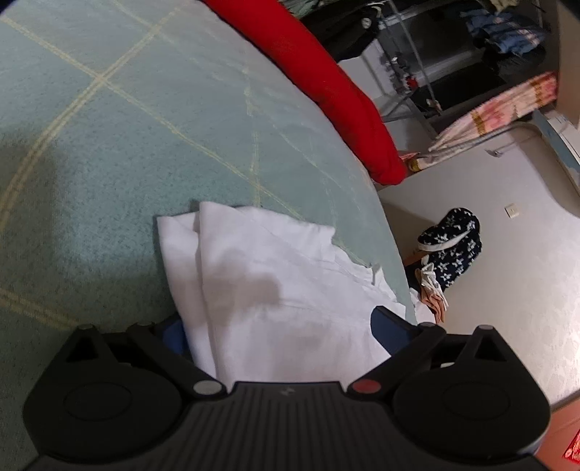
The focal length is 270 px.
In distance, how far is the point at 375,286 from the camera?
1.167ft

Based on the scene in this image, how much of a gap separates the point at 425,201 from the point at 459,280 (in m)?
0.635

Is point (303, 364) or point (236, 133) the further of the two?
point (236, 133)

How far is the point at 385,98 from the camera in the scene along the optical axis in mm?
2382

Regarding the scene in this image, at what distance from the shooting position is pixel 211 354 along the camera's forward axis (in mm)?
111

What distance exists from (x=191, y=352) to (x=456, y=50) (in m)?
3.307

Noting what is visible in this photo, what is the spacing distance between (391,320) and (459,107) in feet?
8.833

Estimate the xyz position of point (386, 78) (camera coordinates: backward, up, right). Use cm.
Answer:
(-224.1, 170.6, 102.1)

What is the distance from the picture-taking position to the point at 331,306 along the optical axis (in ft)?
0.724

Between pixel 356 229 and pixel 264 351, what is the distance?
0.320 metres

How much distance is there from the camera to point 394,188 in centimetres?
196.7

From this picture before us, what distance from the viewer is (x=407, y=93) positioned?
2193mm

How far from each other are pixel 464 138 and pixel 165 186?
7.274 feet

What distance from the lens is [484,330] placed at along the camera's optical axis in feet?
0.236

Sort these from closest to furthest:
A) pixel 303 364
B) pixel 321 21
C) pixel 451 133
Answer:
1. pixel 303 364
2. pixel 321 21
3. pixel 451 133

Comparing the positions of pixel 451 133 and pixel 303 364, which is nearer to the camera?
pixel 303 364

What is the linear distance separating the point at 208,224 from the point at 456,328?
170.9 centimetres

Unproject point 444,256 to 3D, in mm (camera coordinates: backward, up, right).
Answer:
(-1271, -65, 849)

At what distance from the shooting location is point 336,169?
1.570ft

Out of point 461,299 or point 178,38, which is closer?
point 178,38

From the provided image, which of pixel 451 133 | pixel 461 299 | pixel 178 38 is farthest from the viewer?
pixel 451 133

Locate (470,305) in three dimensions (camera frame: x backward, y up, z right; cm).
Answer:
(-134.3, -37.6, 112.3)

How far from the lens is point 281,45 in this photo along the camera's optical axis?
46.1cm
